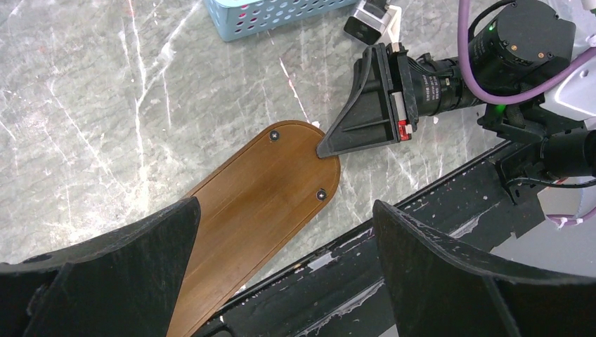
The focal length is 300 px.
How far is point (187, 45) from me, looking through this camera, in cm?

About 32.2 centimeters from the camera.

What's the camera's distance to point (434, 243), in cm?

It's 9.0 centimeters away.

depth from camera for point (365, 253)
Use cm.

Estimated at 36.2 centimeters.

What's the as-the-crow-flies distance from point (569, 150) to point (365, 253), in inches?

About 12.4 inches, straight-line.

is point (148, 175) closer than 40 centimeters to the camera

yes

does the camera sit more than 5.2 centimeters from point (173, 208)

yes

